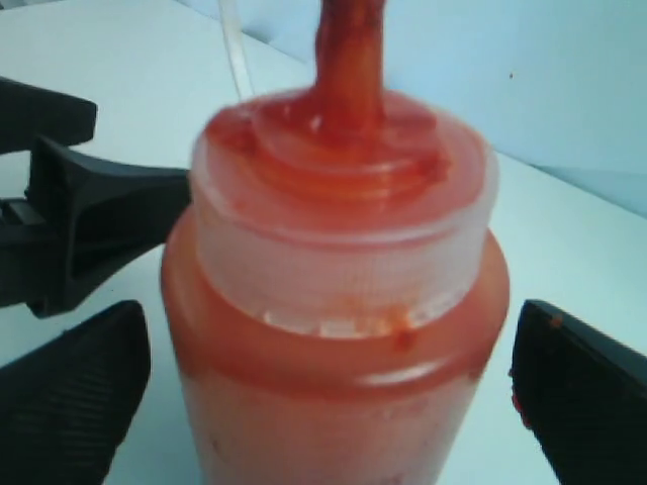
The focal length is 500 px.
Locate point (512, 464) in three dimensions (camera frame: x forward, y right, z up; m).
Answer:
(0.201, 0.075, -0.097)

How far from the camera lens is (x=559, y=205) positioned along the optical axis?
0.341 meters

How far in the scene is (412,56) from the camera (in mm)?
436

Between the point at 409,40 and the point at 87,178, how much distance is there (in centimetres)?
36.7

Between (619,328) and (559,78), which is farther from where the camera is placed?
(559,78)

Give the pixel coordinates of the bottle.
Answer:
[344, 303]

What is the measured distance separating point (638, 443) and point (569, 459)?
0.067 feet

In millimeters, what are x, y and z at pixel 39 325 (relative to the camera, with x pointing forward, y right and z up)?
(241, -136, -50)

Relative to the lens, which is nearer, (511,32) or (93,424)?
(93,424)

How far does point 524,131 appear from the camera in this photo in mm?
394

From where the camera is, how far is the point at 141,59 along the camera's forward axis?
491mm

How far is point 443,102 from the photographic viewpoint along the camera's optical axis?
436 mm

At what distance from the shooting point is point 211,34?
55.7 cm

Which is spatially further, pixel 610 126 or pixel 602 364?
pixel 610 126

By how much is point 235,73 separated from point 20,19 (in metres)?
0.279

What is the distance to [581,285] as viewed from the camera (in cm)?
28.3

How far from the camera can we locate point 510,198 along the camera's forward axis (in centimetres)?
34.3

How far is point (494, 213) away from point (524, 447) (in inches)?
9.70
